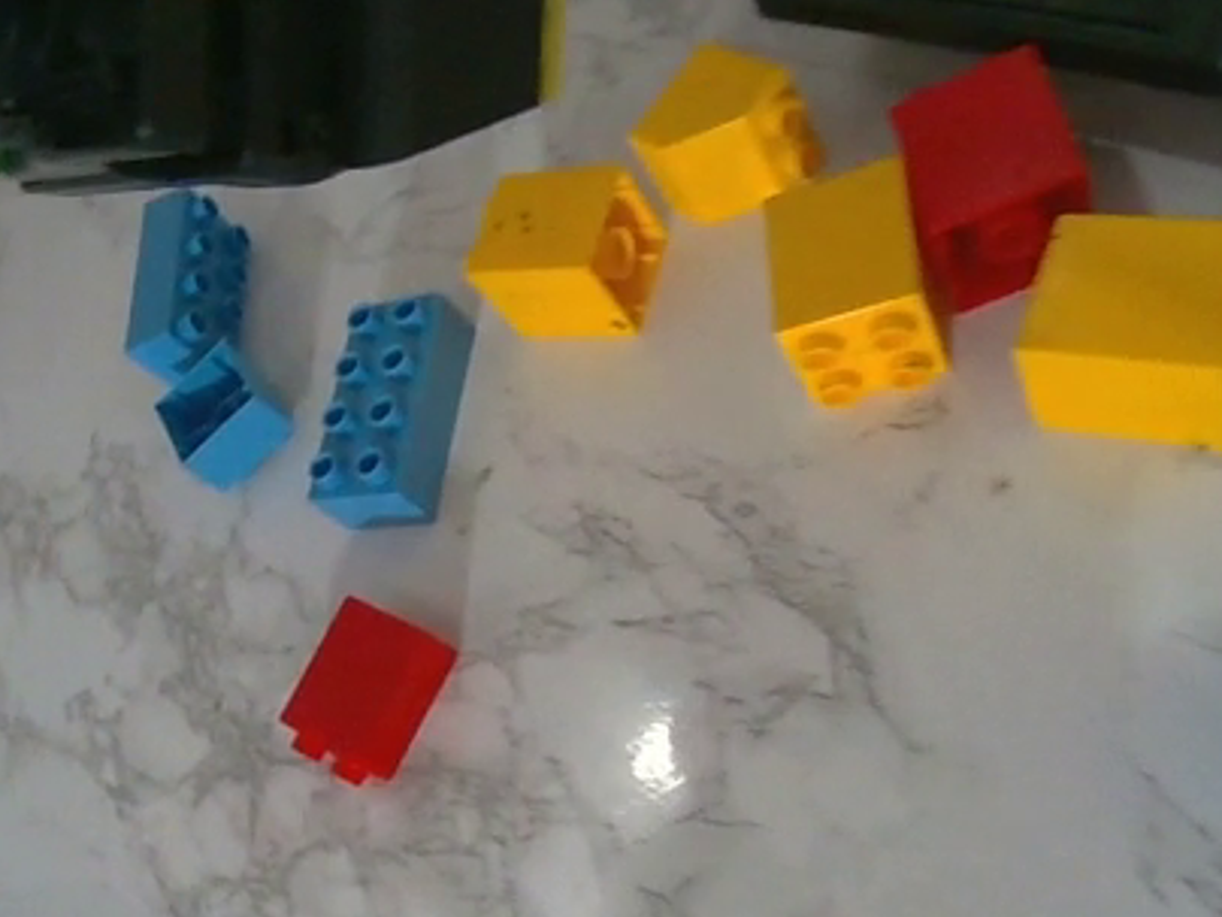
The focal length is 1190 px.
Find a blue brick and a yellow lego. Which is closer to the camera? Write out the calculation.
Blue brick: at (379, 464), depth: about 31.6 cm
Yellow lego: at (1159, 328), depth: about 21.8 cm
Depths: 21.8 < 31.6
Closer to the camera: yellow lego
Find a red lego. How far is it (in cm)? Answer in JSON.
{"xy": [990, 152], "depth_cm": 24.9}
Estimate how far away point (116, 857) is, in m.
0.346
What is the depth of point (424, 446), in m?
0.328
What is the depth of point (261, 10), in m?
0.163
